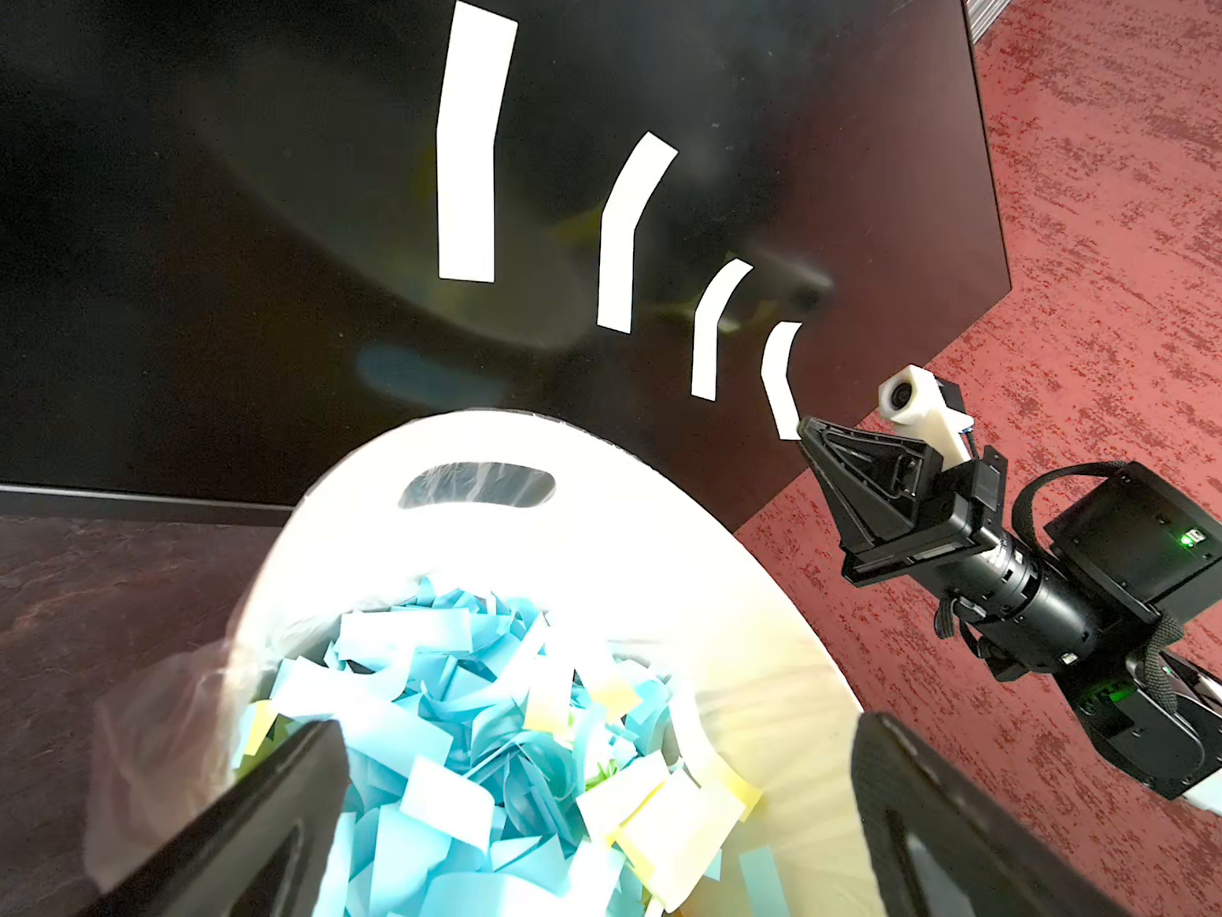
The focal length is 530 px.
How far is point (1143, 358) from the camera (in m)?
0.623
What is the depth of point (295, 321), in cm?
19.6
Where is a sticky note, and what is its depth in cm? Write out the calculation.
Pixel: (444, 800)
Edges: (408, 782), (490, 822)
Size in the image = √((490 - 408)² + (822 - 782)²) = 91 px
Physical size ≈ 3.2 cm
Depth = focal length · physical size / size in the image = 530 · 3.2 / 91 = 18.6 cm
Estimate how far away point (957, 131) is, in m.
0.287
